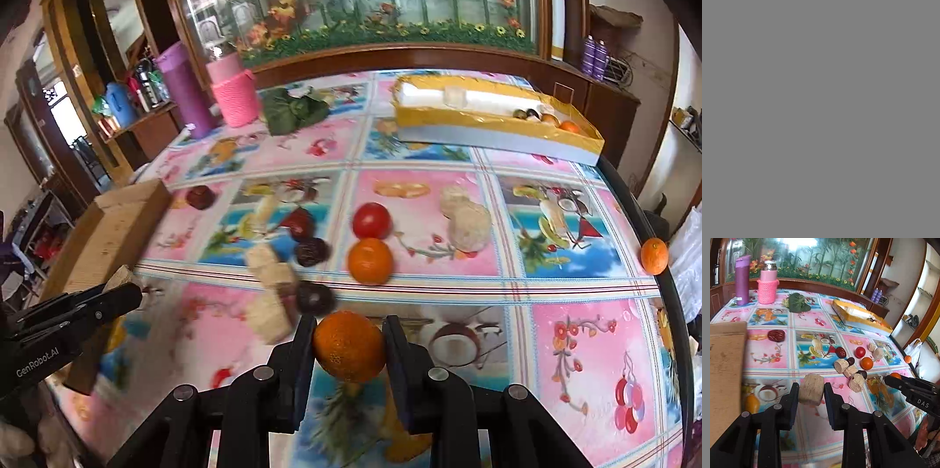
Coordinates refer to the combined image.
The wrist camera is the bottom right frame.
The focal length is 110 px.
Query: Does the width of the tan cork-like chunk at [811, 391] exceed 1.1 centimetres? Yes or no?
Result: Yes.
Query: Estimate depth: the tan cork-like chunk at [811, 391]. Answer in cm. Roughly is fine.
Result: 11 centimetres.
